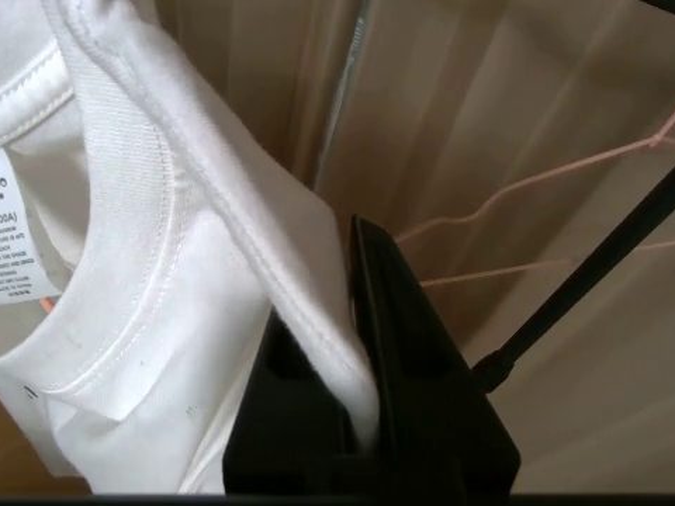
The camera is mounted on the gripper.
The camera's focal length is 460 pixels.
<question>How far off is point 551,248 from whoever took this picture, in cm?</question>
<answer>63.5 cm, roughly.</answer>
<question>Range to point 445,204, in cm?</question>
<answer>It's about 71.2 cm away.</answer>
<question>Is point 519,34 more in the foreground than point 566,343?</question>
<answer>Yes.</answer>
<question>Does point 353,55 lie farther from the camera than point 473,325?</question>
<answer>No.</answer>
